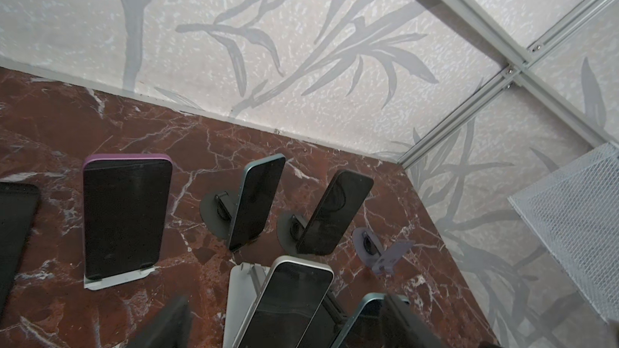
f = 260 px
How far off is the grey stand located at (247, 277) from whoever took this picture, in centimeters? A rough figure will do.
36 centimeters
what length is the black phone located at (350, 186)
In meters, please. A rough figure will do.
0.14 meters
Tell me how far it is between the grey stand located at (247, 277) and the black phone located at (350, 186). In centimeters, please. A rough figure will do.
19 centimeters
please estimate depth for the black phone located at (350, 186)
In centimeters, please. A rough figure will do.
37 centimeters
